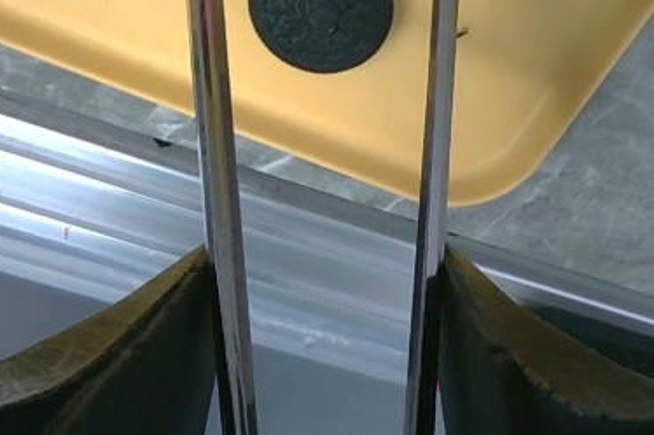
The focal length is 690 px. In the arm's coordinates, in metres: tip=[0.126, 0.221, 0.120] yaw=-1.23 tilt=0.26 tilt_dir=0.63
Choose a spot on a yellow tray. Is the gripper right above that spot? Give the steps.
Yellow tray: pixel (530, 58)
Where the gripper would land: (358, 61)
Offset right in the image ≈ 0.058 m
Offset up in the image ≈ -0.004 m
Image right, in the arm's axes = (cos(yaw), sin(yaw)) = (cos(-1.23), sin(-1.23)) = (0.334, -0.942)
Image up, in the arm's axes = (-sin(yaw), cos(yaw)) = (0.942, 0.334)
Move = offset right × image right + offset up × image up = 0.058 × (0.334, -0.942) + (-0.004) × (0.942, 0.334) = (0.016, -0.056) m
Target = tip + move = (0.126, 0.221) + (0.016, -0.056) = (0.142, 0.165) m
Length of the move = √(0.016² + (-0.056)²) = 0.058 m
Lined up (within 0.02 m)? 0.058 ≥ 0.02, so no
